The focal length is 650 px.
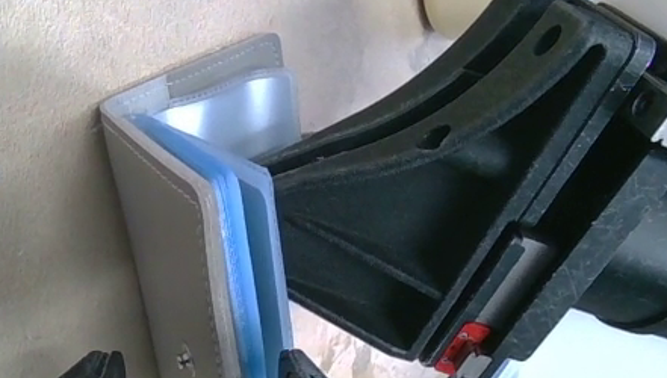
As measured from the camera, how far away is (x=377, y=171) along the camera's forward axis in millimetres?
171

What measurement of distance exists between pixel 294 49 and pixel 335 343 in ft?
0.50

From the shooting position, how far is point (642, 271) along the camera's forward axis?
0.18 meters

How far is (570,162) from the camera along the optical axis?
163mm

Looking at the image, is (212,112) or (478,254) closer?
(478,254)

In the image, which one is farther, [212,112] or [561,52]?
[212,112]

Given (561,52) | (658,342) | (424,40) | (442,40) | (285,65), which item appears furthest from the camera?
(658,342)

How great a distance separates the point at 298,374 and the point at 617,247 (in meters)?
0.09

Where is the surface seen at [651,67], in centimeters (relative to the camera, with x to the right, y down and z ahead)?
(7.2, -2.7, 16.6)

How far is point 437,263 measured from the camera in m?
0.18

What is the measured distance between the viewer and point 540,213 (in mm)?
169

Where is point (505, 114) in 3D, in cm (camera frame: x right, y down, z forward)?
(3.9, -1.7, 16.0)

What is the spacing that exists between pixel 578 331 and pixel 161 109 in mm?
673

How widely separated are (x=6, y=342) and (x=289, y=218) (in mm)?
83

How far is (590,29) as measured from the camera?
0.498 feet

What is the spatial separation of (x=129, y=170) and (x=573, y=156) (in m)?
0.11

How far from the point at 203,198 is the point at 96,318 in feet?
0.26

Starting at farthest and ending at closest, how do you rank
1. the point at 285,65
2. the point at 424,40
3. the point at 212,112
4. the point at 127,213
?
1. the point at 424,40
2. the point at 285,65
3. the point at 212,112
4. the point at 127,213

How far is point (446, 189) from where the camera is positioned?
0.17m

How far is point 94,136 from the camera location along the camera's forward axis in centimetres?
17.1

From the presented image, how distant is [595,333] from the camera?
2.432 ft

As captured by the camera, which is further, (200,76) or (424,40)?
(424,40)

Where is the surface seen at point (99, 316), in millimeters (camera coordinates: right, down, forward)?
(-69, 37, 180)
